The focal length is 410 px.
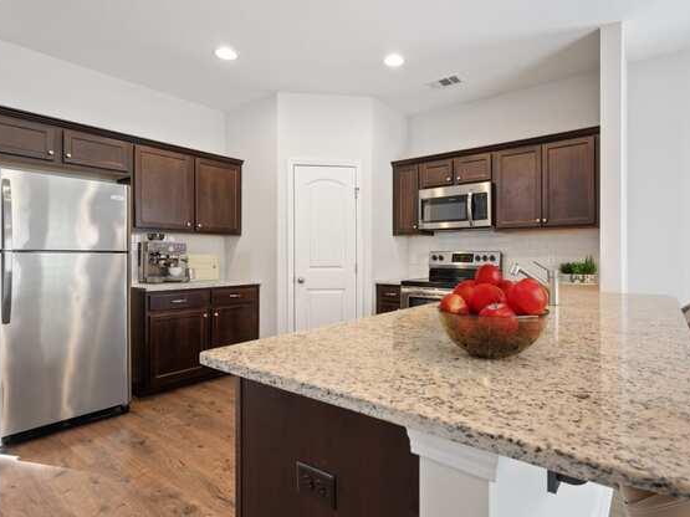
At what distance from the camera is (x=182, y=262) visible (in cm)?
412

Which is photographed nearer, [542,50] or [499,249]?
[542,50]

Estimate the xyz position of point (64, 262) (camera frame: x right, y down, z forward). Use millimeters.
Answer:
(-1821, 28, 2773)

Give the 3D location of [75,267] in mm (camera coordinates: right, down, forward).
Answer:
(-1784, 62, 2826)

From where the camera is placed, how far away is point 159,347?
11.4ft

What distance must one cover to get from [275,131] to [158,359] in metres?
2.36

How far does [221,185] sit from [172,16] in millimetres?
1683

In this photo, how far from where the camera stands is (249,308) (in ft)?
13.7

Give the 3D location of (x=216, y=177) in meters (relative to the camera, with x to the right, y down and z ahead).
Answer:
(-1.29, -0.83, 4.24)

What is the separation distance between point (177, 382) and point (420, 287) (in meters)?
2.29

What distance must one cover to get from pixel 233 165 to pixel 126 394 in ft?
7.86

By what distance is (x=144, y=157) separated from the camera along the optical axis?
3680 mm

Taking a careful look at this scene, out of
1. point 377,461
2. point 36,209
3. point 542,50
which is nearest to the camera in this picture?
point 377,461

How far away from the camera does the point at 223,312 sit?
394 cm

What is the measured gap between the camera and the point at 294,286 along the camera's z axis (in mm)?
4088

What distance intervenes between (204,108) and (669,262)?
460 centimetres

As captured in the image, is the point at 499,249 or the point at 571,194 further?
the point at 499,249

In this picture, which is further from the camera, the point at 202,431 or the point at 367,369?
the point at 202,431

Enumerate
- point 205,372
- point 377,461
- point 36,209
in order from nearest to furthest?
point 377,461
point 36,209
point 205,372

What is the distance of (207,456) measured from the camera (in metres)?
2.38

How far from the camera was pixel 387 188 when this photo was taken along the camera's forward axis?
4.37m

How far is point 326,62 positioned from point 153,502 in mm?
3264

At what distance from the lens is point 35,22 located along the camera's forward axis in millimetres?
2985
